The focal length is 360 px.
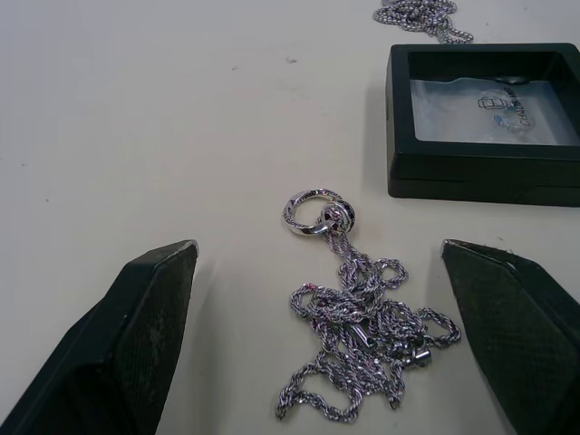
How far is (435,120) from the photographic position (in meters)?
0.135

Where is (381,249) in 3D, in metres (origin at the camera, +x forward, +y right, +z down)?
(0.113, 0.029, 0.010)

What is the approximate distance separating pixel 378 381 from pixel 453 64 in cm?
12.8

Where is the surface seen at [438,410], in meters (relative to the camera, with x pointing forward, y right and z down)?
(0.086, 0.037, 0.047)

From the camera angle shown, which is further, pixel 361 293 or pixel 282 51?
pixel 282 51

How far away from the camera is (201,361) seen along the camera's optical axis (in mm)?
96

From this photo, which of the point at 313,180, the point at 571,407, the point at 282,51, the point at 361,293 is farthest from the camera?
the point at 282,51

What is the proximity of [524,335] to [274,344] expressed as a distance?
5.9 cm

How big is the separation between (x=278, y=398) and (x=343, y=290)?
3.4 cm

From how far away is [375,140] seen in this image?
0.460 ft

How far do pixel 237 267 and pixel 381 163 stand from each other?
0.216ft

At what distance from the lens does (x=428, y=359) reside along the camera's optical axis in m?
0.092

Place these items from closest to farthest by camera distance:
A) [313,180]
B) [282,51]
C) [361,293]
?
[361,293], [313,180], [282,51]

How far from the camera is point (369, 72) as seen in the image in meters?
0.168

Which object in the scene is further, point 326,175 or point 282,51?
point 282,51

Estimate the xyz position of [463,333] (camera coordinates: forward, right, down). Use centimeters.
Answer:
(9.6, 4.8, 3.1)

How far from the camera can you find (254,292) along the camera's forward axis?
0.352 feet

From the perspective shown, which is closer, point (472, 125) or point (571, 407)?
point (571, 407)

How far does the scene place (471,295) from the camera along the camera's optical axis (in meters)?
0.083

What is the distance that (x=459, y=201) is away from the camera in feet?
0.404

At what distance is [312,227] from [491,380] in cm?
6.2

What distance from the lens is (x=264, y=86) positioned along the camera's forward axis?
166 mm

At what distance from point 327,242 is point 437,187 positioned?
42 mm
